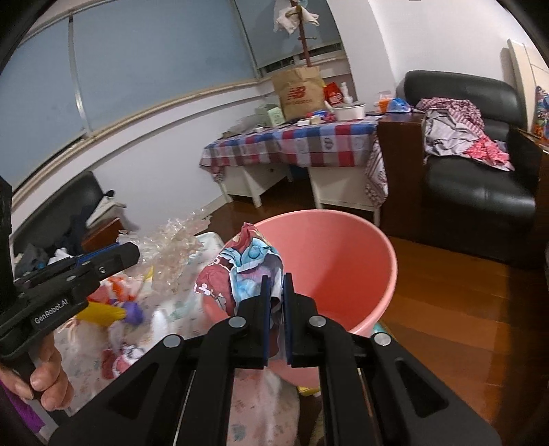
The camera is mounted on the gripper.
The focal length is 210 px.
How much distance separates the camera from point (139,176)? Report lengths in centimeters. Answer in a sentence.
The distance from the camera to point (139,176) is 122.5 centimetres.

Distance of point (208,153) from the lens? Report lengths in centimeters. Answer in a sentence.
Relative to the camera, point (208,153) sits at a depth of 152.4 centimetres.

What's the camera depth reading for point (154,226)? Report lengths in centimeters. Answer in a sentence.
Point (154,226) sits 140.1 centimetres from the camera.

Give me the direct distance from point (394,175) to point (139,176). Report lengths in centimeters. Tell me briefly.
Straight-line distance, point (394,175) to point (139,176): 151.3 centimetres.

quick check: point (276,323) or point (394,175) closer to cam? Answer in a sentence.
When point (276,323) and point (394,175) are compared by distance to the camera, the closer is point (276,323).

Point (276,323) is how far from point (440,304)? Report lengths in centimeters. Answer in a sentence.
Measured point to point, point (440,304) and point (276,323) are 76.8 centimetres apart.

